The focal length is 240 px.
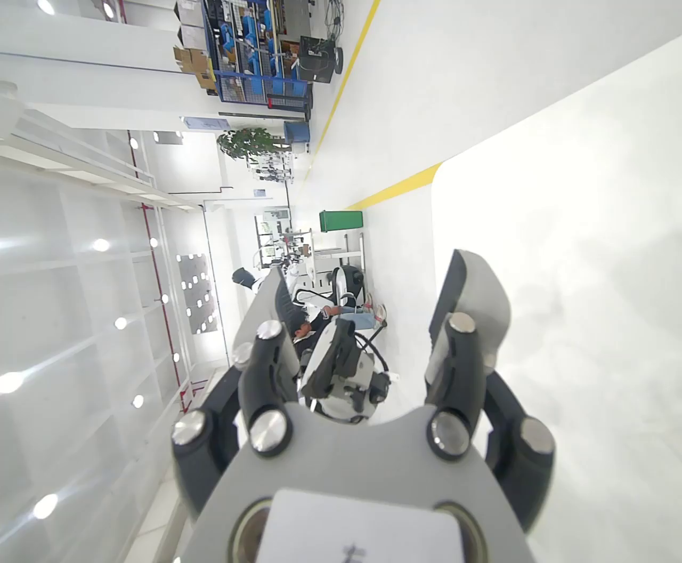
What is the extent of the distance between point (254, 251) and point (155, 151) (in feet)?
10.848

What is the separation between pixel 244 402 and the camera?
0.068m

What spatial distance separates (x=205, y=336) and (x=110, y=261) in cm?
285.7

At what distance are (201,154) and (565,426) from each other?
8.022 m

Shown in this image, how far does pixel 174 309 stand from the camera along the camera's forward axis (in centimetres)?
622.0

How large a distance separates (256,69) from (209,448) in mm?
5512

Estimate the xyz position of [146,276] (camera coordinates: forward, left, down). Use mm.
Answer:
(5768, 5223, 318)

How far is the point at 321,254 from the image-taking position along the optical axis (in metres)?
2.963

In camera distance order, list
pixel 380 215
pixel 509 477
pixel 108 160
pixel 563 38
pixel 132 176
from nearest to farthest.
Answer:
1. pixel 509 477
2. pixel 563 38
3. pixel 380 215
4. pixel 108 160
5. pixel 132 176

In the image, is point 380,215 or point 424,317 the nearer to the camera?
point 424,317

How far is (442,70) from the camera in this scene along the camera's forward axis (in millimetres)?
1338

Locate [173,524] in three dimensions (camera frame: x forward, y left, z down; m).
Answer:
(4.451, 3.551, 4.928)

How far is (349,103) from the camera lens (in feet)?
9.258

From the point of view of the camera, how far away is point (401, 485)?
49 mm

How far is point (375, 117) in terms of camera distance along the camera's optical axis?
2208 mm

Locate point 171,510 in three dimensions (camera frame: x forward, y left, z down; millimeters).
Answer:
(4629, 3715, 4841)

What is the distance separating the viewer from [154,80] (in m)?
4.066

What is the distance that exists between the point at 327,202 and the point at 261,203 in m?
3.602

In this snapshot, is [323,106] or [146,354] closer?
[323,106]

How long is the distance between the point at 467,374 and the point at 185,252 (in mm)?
8053

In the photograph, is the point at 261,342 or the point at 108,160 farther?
the point at 108,160

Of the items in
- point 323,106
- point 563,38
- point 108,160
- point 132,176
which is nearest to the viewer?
point 563,38

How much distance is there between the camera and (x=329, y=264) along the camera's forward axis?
3.475 meters
